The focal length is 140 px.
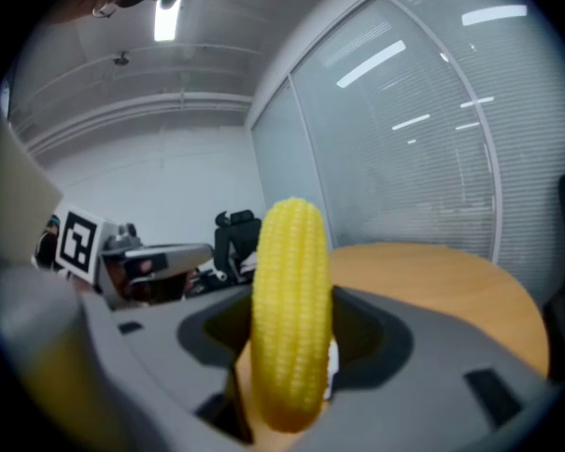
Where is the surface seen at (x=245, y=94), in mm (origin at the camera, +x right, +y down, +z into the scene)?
(-641, -2103, 1717)

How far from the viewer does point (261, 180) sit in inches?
76.88

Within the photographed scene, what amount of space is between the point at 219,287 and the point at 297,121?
5.917 ft

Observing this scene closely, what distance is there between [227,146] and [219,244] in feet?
4.789

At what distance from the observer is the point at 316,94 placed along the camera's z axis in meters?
0.818

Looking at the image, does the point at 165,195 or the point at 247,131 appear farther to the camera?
the point at 247,131

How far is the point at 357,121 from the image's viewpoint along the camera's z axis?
664mm

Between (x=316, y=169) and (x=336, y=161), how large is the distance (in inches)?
8.05

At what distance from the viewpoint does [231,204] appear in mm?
1948

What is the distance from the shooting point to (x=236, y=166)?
1.962 m

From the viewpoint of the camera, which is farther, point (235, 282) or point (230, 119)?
point (230, 119)

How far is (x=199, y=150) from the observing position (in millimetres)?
1712

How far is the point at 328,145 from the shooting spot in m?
0.901

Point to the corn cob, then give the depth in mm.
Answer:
(290, 311), 89 mm

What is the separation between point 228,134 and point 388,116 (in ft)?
7.047

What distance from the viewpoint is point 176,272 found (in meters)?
0.136

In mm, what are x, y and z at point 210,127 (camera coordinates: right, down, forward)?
(-1125, -1488, 1755)

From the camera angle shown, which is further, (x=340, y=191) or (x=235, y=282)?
(x=235, y=282)
